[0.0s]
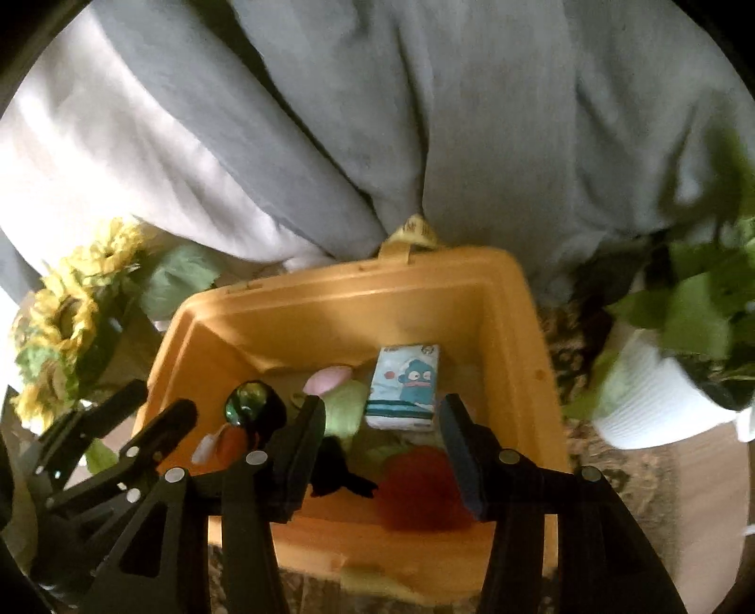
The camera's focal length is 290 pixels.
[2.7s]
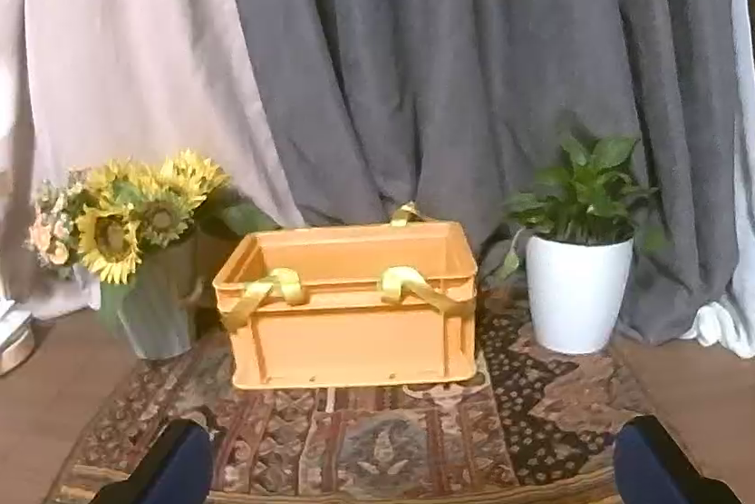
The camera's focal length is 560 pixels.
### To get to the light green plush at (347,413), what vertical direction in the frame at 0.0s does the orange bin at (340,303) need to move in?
down

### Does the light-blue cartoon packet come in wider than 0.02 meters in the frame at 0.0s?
yes

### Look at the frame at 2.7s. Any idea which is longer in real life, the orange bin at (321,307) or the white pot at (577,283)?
the orange bin

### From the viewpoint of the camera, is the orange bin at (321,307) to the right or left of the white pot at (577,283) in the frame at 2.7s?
left

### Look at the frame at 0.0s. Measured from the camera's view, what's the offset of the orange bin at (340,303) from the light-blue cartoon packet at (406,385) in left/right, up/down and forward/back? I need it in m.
left by 0.05 meters, up by 0.06 meters and back by 0.00 meters

